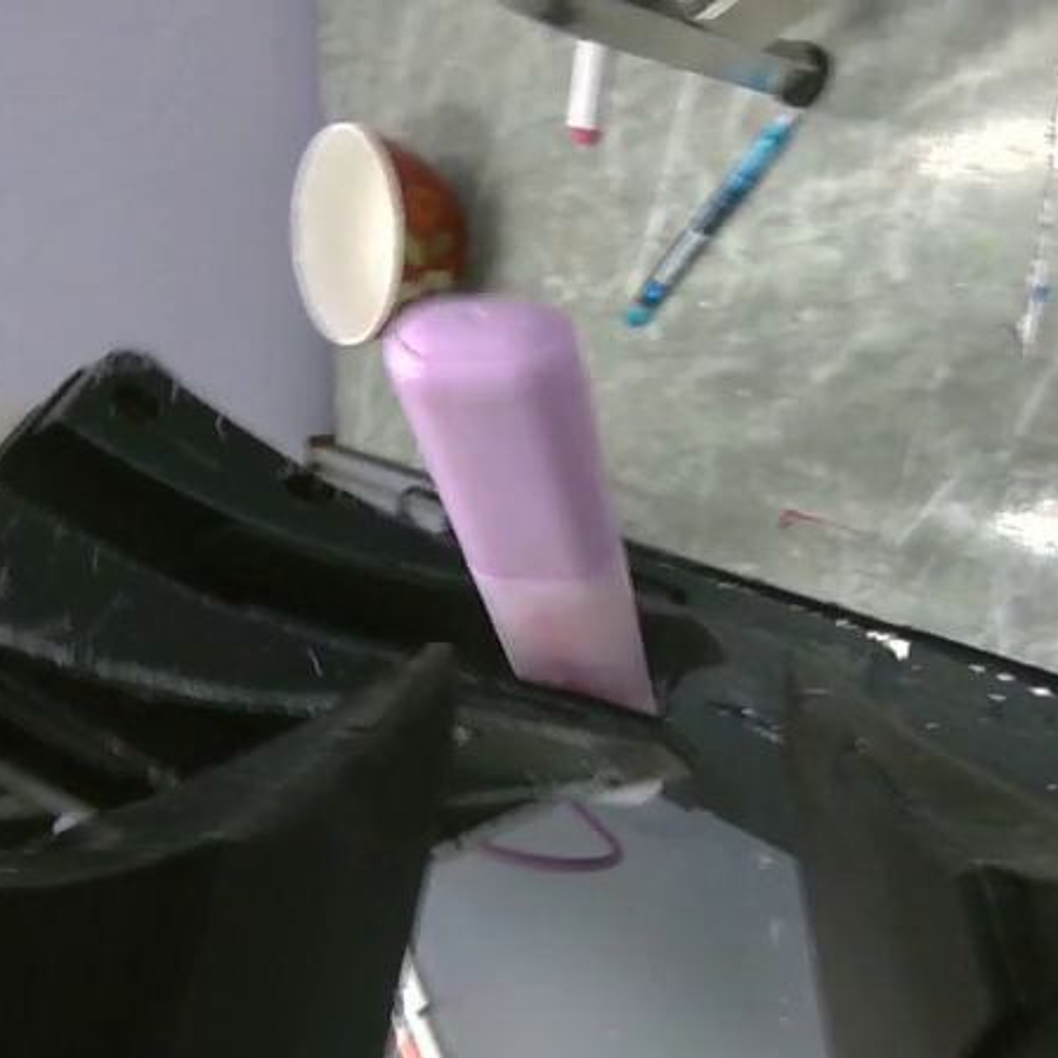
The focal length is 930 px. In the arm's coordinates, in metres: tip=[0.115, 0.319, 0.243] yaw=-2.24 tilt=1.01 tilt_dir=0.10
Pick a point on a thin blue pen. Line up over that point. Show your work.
Thin blue pen: pixel (761, 154)
Going straight down, the gripper lands at: (628, 672)
Error right in the picture ≈ -0.160 m, after correcting for the viewing angle (in raw pixels, the point is right of the landing spot)
Error up in the picture ≈ 0.128 m
Picture right, in the arm's axes = (cos(yaw), sin(yaw)) = (cos(-2.24), sin(-2.24)) = (-0.620, -0.784)
Picture up, in the arm's axes = (-sin(yaw), cos(yaw)) = (0.784, -0.620)
Move = error right × picture right + error up × picture up = -0.160 × (-0.620, -0.784) + 0.128 × (0.784, -0.620) = (0.200, 0.046) m
Goal = tip + move = (0.115, 0.319) + (0.200, 0.046) = (0.315, 0.365) m
Distance to move = √(0.200² + 0.046²) = 0.205 m
Lined up already (within 0.02 m)? 0.205 ≥ 0.02, so no
